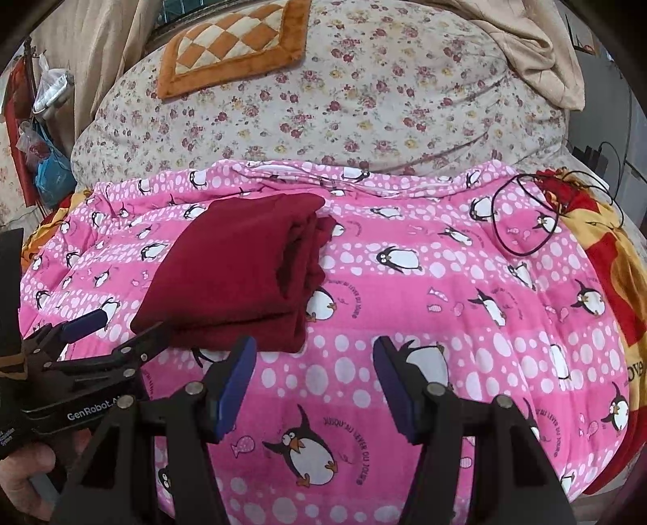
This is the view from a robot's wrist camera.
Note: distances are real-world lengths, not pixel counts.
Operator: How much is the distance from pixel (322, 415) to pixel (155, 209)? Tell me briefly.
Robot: I'd say 59.4 centimeters.
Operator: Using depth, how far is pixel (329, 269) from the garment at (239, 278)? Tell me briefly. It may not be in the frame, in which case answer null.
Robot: My estimate is 10.6 centimeters.
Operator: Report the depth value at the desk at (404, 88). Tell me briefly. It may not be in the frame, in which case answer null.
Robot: null
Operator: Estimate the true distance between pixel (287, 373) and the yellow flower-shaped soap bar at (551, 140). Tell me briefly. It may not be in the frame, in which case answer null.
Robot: null
